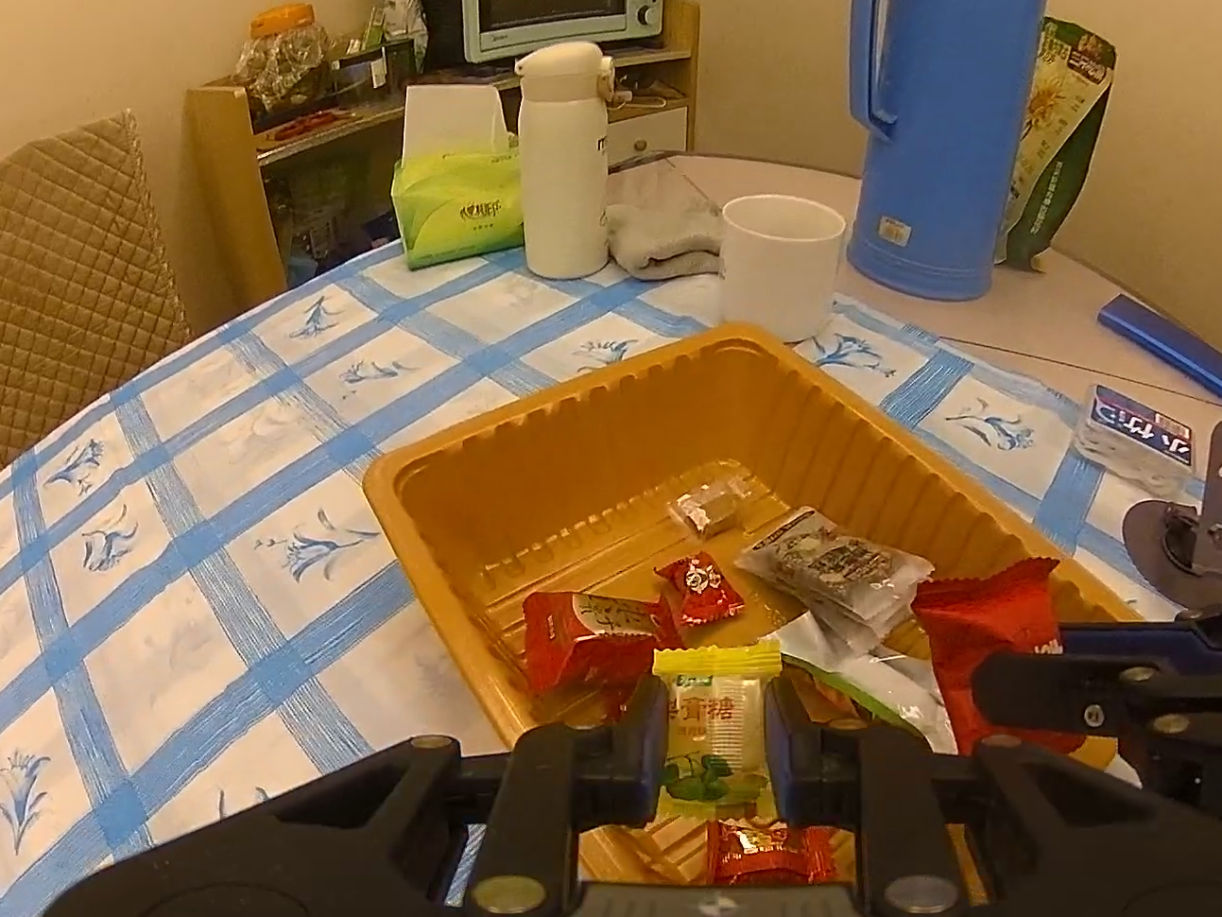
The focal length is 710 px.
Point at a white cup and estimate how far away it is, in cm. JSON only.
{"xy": [783, 244], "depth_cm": 41.5}
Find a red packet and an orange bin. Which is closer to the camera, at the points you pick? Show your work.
Red packet: at (579, 637), depth ≈ 25.7 cm
Orange bin: at (553, 492), depth ≈ 32.9 cm
Comparison: 25.7 < 32.9
Closer to the camera: red packet
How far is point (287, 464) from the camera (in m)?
0.37
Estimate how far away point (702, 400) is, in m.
0.36
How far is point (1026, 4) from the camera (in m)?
0.38
